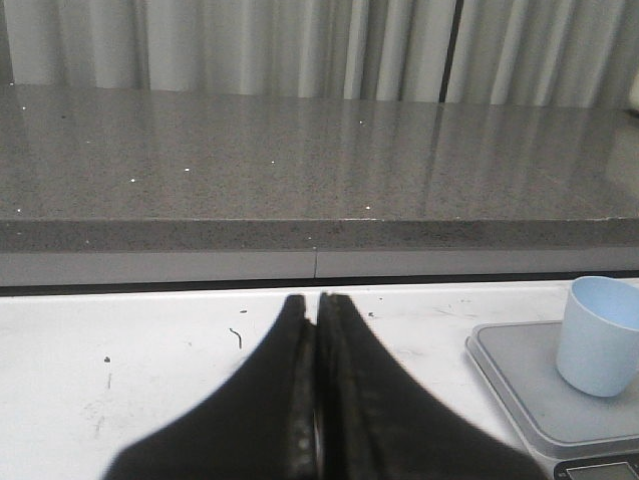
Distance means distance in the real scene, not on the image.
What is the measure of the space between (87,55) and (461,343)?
3.218ft

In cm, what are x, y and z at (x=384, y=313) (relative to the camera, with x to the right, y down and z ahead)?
(7.6, 8.6, 58.0)

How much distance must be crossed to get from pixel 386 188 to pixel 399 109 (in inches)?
19.04

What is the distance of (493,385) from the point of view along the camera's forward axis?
0.455 meters

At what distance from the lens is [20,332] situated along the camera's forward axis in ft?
1.677

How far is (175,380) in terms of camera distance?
469mm

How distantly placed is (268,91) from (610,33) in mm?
830

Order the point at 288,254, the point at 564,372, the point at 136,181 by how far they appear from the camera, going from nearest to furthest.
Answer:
the point at 564,372 → the point at 288,254 → the point at 136,181

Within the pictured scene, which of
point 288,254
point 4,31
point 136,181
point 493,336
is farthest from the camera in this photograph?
point 4,31

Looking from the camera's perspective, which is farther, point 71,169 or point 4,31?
point 4,31

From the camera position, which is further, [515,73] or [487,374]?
[515,73]

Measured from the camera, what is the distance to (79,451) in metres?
0.396

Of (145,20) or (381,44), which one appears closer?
(145,20)

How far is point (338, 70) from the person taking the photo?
1148 millimetres

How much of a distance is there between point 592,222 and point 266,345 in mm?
640

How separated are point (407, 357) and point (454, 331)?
0.253ft

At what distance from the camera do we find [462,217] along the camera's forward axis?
1.984 ft

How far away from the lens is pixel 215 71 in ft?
3.712

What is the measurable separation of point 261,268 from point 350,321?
0.502 metres

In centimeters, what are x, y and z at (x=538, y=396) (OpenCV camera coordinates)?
(18.7, 13.3, 42.9)

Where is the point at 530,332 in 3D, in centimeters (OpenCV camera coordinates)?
(21.2, 9.3, 50.4)

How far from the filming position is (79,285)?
0.583 meters

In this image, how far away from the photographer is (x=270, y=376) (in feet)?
0.271
